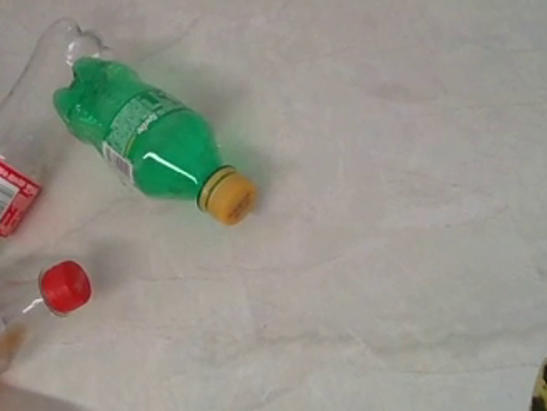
Suppose the photo fades out column by column, beginning on the right. Is the green bottle at (147, 136) gone before the middle of the picture? Answer: no
Is the strip of image to the left of the green bottle at (147, 136) wider than the strip to its right? Answer: no
